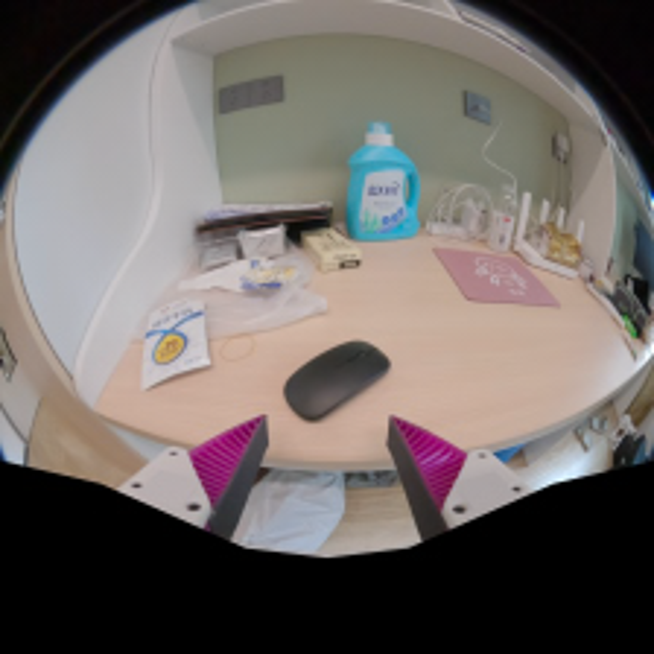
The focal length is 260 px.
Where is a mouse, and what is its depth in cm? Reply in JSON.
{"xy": [340, 372], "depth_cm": 24.0}
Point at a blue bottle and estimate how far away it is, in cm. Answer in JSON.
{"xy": [383, 185], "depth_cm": 46.2}
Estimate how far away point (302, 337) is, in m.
0.307
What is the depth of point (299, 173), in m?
0.564
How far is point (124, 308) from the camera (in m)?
0.290
